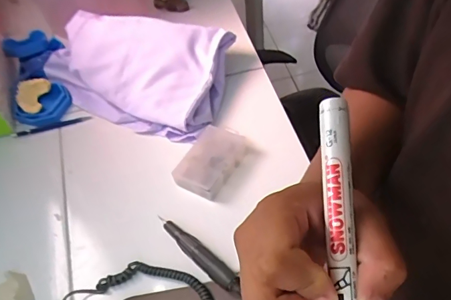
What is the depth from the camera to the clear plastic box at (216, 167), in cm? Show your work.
Edge pixels: (232, 131), (188, 191)
True size across the line of sight ≈ 12.3 cm
Size in pixels = √((232 - 188)² + (191 - 131)²) = 74 px
Focal length ≈ 400 px
Depth = focal length · true size / size in pixels = 400 · 12.3 / 74 = 66.5 cm
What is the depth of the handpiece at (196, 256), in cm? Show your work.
Edge pixels: (159, 218), (240, 289)
True size across the line of sight ≈ 15.5 cm
Size in pixels = √((240 - 159)² + (289 - 218)²) = 108 px
Depth = focal length · true size / size in pixels = 400 · 15.5 / 108 = 57.4 cm
